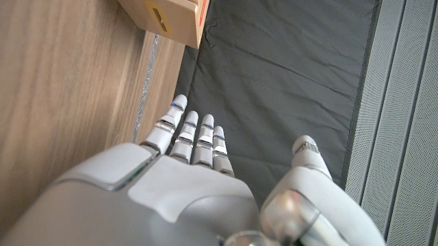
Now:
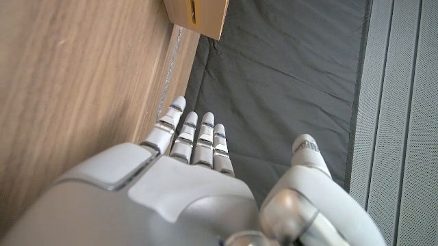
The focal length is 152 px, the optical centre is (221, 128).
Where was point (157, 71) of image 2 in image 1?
[126, 87]
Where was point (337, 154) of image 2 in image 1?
[335, 153]
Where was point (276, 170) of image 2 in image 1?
[271, 170]
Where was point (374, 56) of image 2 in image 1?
[383, 41]
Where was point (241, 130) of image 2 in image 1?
[235, 130]
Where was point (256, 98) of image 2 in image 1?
[252, 95]
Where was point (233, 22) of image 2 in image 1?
[227, 9]
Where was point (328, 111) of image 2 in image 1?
[328, 107]
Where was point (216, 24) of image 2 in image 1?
[189, 32]
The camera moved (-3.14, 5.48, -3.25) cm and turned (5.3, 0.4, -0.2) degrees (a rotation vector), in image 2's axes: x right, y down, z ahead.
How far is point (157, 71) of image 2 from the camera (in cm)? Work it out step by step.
Match in image 1: (126, 87)
Lens distortion: small
With the camera's turn undone = (126, 87) rotated by (-5.3, -0.4, 0.2) degrees = (127, 101)
Shift in x = 127 - 157 = -30 px
Pixels from centre = 127 - 221 = -94 px
Depth = (focal length × move right - pixels from centre × move ahead) / shift = (152 × (-3.14) - (-94) × (-3.25)) / (-30) = (-477.28 - 305.5) / (-30) = -782.78 / (-30) = 26.1 cm
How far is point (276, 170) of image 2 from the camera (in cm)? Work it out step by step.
Match in image 1: (271, 170)
Lens distortion: small
With the camera's turn undone = (271, 170) rotated by (-5.3, -0.4, 0.2) degrees = (271, 186)
Shift in y = 186 - 170 = 16 px
Pixels from centre = 186 - 128 = 58 px
Depth = (focal length × move down - pixels from centre × move ahead) / shift = (152 × 5.48 - 58 × (-3.25)) / 16 = (832.96 - (-188.5)) / 16 = 1021.46 / 16 = 63.8 cm
